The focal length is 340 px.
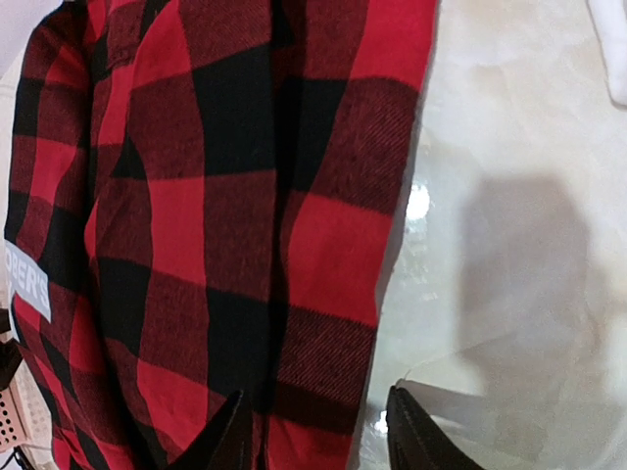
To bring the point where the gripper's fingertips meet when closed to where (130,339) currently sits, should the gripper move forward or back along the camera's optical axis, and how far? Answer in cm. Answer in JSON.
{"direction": "forward", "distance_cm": 3.9}

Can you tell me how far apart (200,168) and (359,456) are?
12.1 cm

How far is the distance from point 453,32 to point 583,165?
2.32 inches

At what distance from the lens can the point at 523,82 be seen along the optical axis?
82 millimetres

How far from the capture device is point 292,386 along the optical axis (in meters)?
0.10

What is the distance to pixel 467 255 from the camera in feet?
0.30

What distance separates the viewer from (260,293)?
102mm

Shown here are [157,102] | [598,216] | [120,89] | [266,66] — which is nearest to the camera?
[598,216]

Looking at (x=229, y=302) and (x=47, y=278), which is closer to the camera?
(x=229, y=302)

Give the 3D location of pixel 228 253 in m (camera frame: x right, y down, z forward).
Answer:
(-0.028, 0.006, 0.107)

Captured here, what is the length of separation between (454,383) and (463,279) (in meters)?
0.03

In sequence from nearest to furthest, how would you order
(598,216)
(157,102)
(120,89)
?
1. (598,216)
2. (157,102)
3. (120,89)

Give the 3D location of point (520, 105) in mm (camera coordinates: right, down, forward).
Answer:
(62, -39, 83)

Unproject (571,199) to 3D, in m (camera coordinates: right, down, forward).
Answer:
(0.075, -0.010, 0.077)

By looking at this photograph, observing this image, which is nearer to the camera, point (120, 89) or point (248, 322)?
point (248, 322)

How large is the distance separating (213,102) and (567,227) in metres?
0.12

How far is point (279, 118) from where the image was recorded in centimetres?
10.3

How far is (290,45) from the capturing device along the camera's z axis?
10.1cm

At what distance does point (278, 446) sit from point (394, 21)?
0.484ft

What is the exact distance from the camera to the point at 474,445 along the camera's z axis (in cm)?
8.8

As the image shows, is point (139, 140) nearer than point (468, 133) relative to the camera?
No

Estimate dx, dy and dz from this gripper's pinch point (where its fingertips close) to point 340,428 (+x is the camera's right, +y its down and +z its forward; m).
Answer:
(0.007, 0.011, 0.003)

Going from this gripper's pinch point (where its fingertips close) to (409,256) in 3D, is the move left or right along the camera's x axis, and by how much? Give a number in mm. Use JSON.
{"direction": "right", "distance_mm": 28}

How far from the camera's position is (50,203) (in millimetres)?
152

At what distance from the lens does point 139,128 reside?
0.13m

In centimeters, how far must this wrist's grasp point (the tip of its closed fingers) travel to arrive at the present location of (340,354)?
1.8

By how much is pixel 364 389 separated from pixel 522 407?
54 millimetres
